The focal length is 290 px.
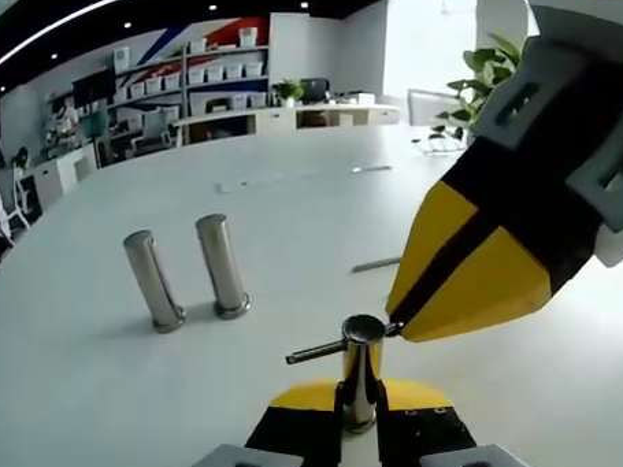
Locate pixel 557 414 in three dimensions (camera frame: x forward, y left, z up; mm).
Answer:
(88, -126, -95)

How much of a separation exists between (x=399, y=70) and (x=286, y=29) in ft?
7.827

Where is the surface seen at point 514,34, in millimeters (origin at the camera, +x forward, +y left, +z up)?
(1653, -1692, 1845)

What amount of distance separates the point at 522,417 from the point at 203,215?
1.179 feet

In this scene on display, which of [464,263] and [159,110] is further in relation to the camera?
[159,110]

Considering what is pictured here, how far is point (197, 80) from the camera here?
4097mm

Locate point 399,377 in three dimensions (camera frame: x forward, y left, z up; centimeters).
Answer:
(13.3, -4.4, -7.5)

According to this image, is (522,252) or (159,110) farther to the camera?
(159,110)

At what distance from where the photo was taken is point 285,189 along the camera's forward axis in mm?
403

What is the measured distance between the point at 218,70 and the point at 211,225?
5.072 m

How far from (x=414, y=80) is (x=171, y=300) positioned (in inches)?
158.09

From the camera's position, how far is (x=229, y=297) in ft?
0.581

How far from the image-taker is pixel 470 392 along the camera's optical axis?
117mm

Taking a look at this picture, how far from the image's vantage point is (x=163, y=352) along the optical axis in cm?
15.4

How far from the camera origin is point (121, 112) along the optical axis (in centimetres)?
387.0

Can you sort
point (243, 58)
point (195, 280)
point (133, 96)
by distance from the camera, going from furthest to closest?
point (243, 58)
point (133, 96)
point (195, 280)

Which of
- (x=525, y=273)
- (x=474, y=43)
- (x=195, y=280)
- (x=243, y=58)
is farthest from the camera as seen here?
(x=243, y=58)

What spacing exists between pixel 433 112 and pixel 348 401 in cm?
171.4

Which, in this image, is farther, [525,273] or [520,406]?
[520,406]

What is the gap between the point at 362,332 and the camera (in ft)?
0.287

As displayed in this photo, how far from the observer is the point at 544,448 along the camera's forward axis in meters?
0.075

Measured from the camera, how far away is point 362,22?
404.0 cm

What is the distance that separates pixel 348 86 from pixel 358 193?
17.226 feet
